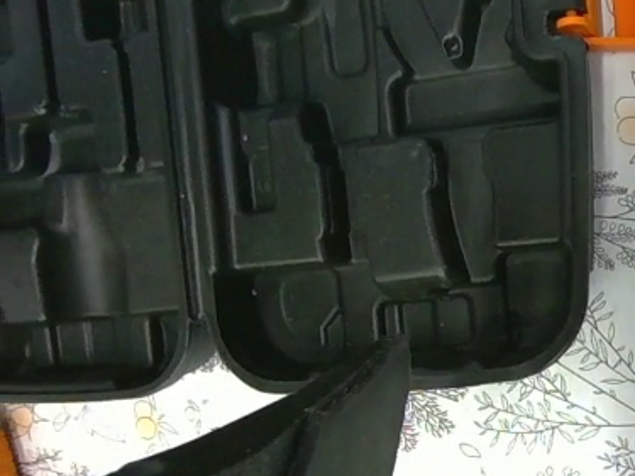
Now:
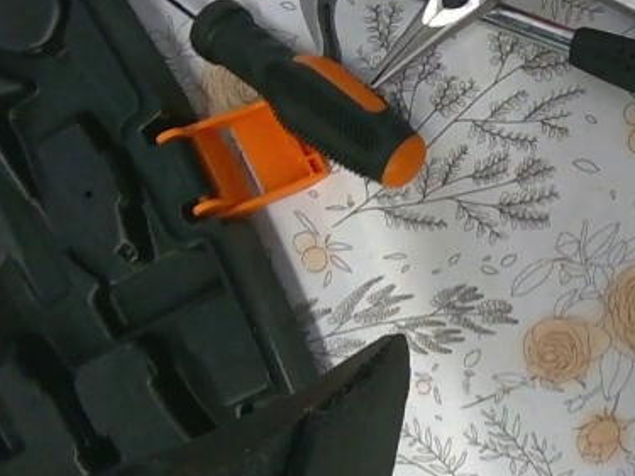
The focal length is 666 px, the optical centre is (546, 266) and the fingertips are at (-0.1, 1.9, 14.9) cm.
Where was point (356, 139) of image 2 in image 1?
out of view
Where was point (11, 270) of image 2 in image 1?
[318, 29]
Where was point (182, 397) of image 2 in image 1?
[448, 219]
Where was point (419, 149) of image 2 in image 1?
out of view
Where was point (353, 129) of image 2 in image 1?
out of view
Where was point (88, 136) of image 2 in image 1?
out of view
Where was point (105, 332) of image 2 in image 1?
[388, 125]
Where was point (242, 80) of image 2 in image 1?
out of view
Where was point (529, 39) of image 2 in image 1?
out of view
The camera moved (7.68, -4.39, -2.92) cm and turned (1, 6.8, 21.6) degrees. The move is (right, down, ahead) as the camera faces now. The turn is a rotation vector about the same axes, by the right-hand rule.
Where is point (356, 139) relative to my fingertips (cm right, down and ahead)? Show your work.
Match in image 1: out of view, so can't triangulate
Depth ≈ 22.7 cm
Right of the camera = (x − centre x) × depth / focal length = (356 − 546) × 22.7 / 666 = -6.5 cm
Down from the camera = (y − centre y) × depth / focal length = (139 − 266) × 22.7 / 666 = -4.3 cm
Offset = (right, down, depth) − fingertips = (-6.5, -4.3, 22.7) − (-0.1, 1.9, 14.9) = (-6.4, -6.2, 7.8) cm
Between the fingers? no
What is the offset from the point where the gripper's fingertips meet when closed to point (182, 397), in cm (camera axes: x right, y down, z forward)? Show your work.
Match in image 1: (448, 219)
Lens distortion: small
Corrected for the turn = (448, 219) rotated by (-1, -6.8, -21.6) degrees = (359, 285)
Shift in x = 359 − 182 = 177 px
Pixels from centre = 359 − 546 = -187 px
Depth = (focal length × move right − pixels from centre × move ahead) / shift = (666 × 7.68 − (-187) × (-2.92)) / 177 = (5114.88 − 546.04) / 177 = 4568.84 / 177 = 25.8 cm
Right of the camera ≈ -14.3 cm
Down from the camera ≈ 5.1 cm
Offset = (right, down, depth) − fingertips = (-14.3, 5.1, 25.8) − (-0.1, 1.9, 14.9) = (-14.2, 3.2, 10.9) cm
Between the fingers? no
